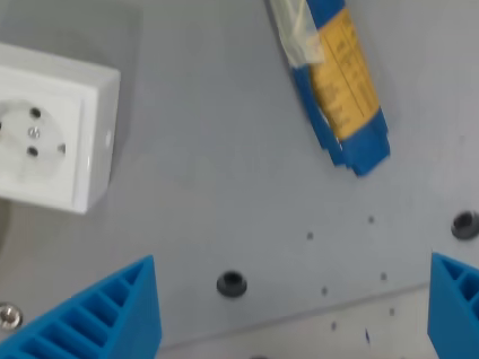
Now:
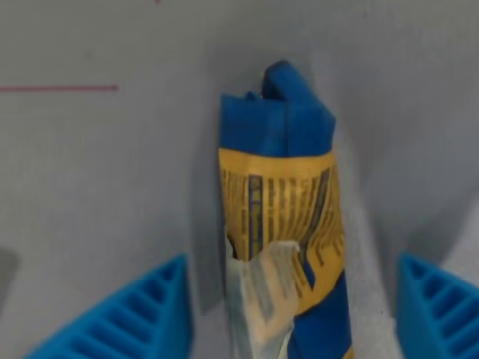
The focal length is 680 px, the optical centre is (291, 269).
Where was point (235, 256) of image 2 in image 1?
out of view
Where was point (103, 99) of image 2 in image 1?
out of view
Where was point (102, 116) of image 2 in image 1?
out of view
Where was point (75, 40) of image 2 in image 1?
out of view
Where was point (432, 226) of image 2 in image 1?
out of view
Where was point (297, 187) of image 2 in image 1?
out of view
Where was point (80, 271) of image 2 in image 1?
[177, 8]
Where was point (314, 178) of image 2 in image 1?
out of view
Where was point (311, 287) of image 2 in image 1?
out of view
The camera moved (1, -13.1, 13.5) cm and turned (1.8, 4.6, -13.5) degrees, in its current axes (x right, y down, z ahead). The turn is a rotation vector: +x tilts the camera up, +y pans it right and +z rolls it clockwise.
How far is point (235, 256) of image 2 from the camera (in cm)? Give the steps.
In image 1: out of view, so can't triangulate
Depth ≈ 16.7 cm
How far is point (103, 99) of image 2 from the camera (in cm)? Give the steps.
In image 1: out of view, so can't triangulate
Depth ≈ 18.3 cm
